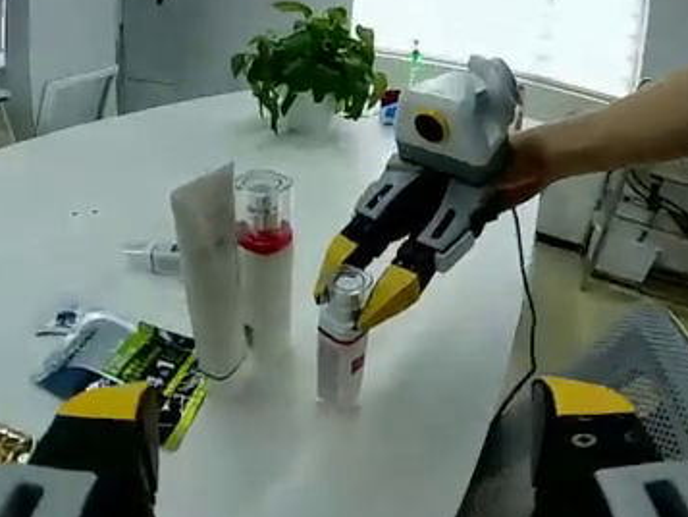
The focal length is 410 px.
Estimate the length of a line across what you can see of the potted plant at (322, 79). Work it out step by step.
Real size ≈ 32.5 cm
Edges: (264, 33), (364, 112)
Size in pixels = √((364 − 264)² + (112 − 33)²) = 127 px
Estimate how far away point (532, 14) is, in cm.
193.9
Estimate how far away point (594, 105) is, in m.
1.883
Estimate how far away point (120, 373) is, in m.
0.294
